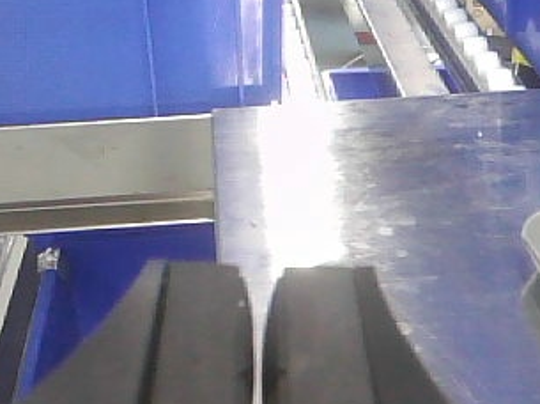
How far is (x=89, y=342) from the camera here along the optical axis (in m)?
0.10

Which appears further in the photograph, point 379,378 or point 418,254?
point 418,254

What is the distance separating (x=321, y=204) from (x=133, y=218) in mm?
250

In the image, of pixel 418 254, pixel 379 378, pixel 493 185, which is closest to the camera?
pixel 379 378

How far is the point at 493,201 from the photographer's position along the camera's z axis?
494 mm

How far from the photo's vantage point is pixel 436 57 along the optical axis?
86.3cm

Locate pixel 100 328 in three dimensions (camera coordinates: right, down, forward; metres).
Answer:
(-0.020, 0.015, 0.106)

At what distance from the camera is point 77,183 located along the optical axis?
67.3cm

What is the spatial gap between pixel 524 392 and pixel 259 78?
1.185 feet

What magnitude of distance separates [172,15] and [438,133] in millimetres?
202

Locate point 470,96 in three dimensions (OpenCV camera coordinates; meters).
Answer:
(0.145, -0.077, 0.640)

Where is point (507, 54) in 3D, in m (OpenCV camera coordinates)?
(0.210, -0.131, 0.779)

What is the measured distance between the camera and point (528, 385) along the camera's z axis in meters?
0.35

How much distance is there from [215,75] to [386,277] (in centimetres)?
27.3

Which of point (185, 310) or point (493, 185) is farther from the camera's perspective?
point (493, 185)

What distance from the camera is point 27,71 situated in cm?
63.1

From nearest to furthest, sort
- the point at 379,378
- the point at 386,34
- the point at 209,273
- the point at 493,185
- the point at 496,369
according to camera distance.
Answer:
the point at 379,378 < the point at 209,273 < the point at 496,369 < the point at 493,185 < the point at 386,34

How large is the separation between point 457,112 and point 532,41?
160mm

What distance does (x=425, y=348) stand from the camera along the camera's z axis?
1.235ft

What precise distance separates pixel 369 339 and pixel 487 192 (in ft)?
1.37

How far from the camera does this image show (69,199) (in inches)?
27.02

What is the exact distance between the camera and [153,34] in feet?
2.03

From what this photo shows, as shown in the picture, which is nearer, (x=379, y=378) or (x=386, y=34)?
(x=379, y=378)
